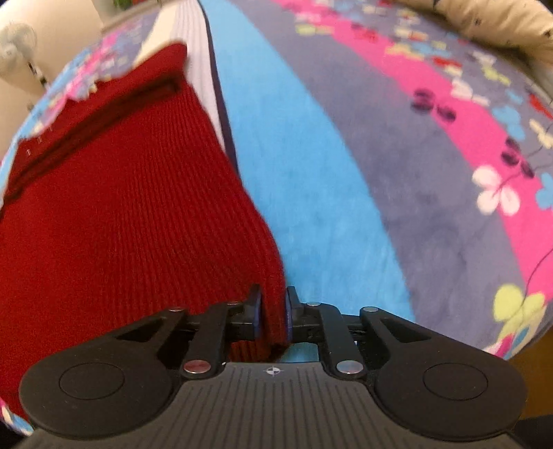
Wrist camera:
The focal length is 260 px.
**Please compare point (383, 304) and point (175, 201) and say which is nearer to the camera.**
point (383, 304)

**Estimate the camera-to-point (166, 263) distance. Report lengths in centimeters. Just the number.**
17.5

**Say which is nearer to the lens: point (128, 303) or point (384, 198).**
point (128, 303)

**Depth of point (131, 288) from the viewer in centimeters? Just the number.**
16.9

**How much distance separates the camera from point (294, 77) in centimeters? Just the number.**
30.7

